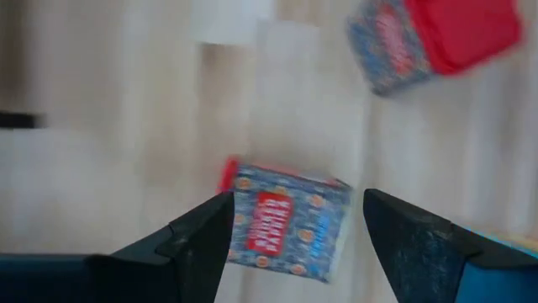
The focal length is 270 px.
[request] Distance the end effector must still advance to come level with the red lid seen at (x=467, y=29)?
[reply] Approximately 46 mm.
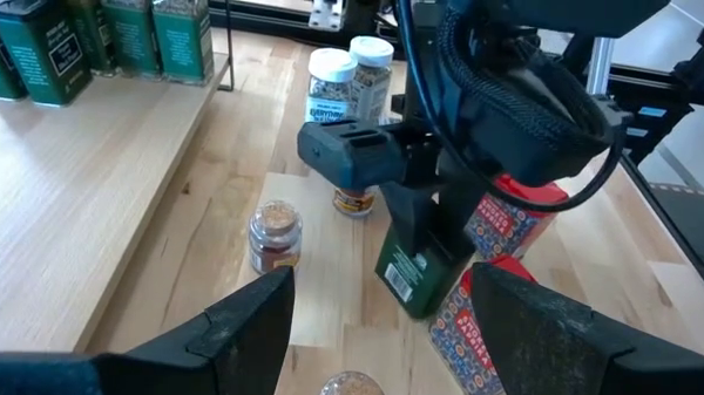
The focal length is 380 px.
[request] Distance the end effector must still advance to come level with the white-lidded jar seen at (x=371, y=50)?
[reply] Approximately 320 mm.
